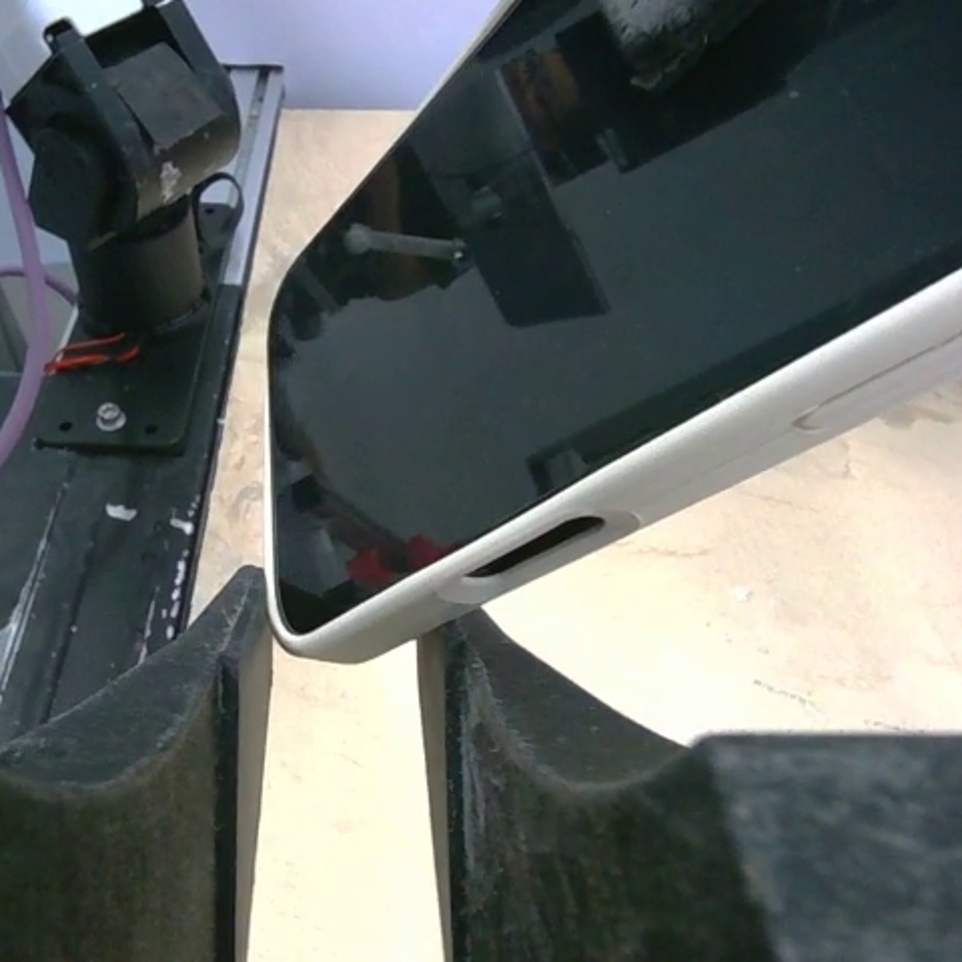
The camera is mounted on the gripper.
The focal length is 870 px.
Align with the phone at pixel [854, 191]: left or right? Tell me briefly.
From what I can see, right.
